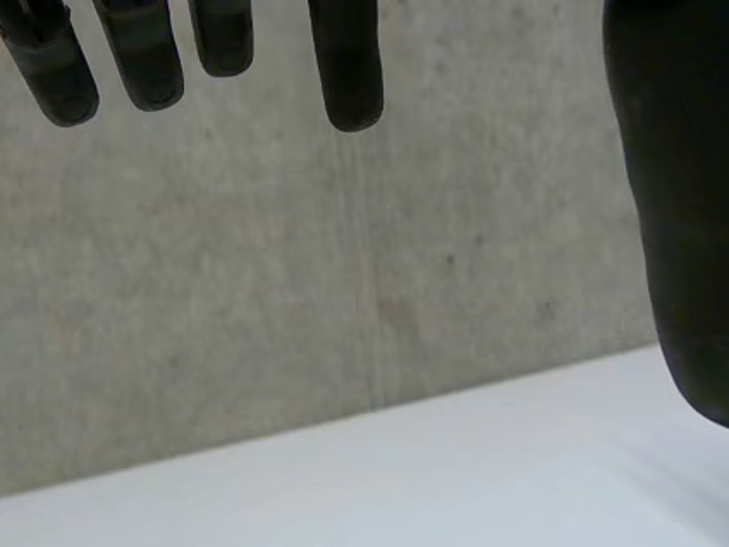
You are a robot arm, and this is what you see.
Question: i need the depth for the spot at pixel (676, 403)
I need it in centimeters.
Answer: In this image, the depth of the spot at pixel (676, 403) is roughly 68.3 cm.

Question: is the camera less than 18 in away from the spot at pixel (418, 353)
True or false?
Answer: False

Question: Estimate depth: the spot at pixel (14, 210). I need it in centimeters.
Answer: The estimated depth of the spot at pixel (14, 210) from the camera is 61.5 cm.

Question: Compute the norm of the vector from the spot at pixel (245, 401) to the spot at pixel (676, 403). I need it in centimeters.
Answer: The straight-line distance between the spot at pixel (245, 401) and the spot at pixel (676, 403) is 44.1 cm.

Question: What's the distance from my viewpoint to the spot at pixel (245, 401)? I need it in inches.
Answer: The camera sees the spot at pixel (245, 401) at a depth of 27.8 in.

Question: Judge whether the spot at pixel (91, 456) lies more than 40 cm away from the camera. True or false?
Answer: True

